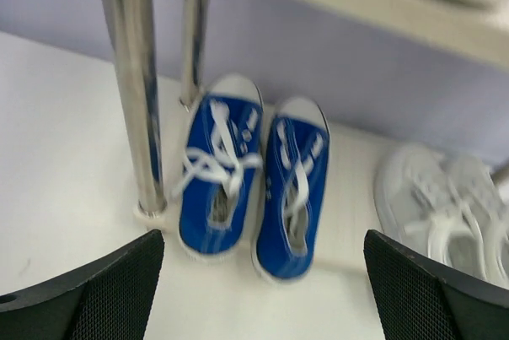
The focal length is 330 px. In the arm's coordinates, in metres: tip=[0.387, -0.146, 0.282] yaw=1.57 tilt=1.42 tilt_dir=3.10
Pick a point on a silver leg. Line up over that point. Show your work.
Silver leg: at (139, 105)
Going straight down, the gripper lands at: (206, 333)
Offset right in the picture: about -0.076 m
Offset up in the picture: about 0.107 m
Picture right, in the arm's axes = (cos(yaw), sin(yaw)) = (cos(1.57), sin(1.57)) = (0.001, 1.000)
Picture up, in the arm's axes = (-sin(yaw), cos(yaw)) = (-1.000, 0.001)
Move = offset right * picture right + offset up * picture up = -0.076 * (0.001, 1.000) + 0.107 * (-1.000, 0.001) = (-0.107, -0.076) m
Goal = tip + move = (0.387, -0.146) + (-0.107, -0.076) = (0.280, -0.222) m
Distance to move = sqrt((-0.107)^2 + (-0.076)^2) = 0.131 m
Already lined up (within 0.02 m)? 0.131 >= 0.02, so no
